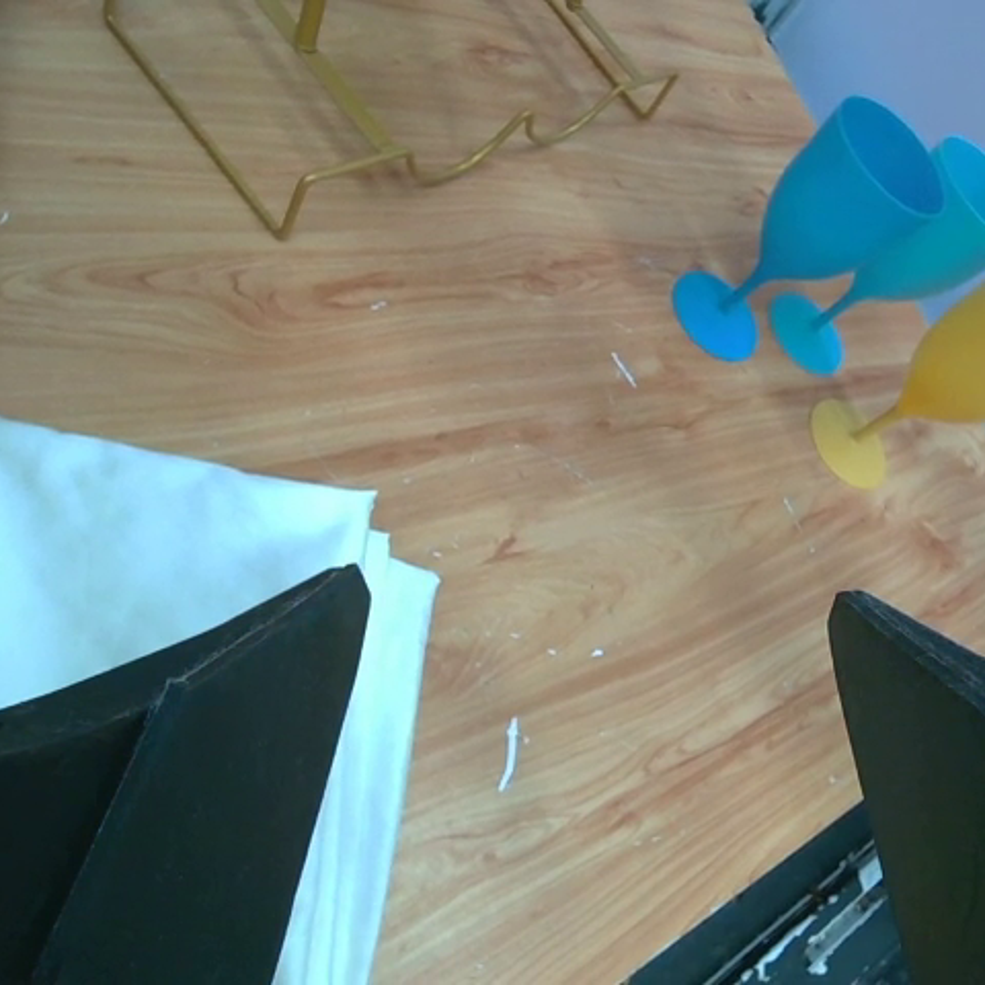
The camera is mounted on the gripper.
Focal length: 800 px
**Question:** How far do I need to slide sideways to line up with the white cloth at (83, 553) (mm)? Tell me briefly.
**Answer:** I'd say 196 millimeters left.

**Question:** By how much should the gripper move forward to bring its tips level with the white cloth (mm)? Tell me briefly.
**Answer:** Approx. 91 millimeters.

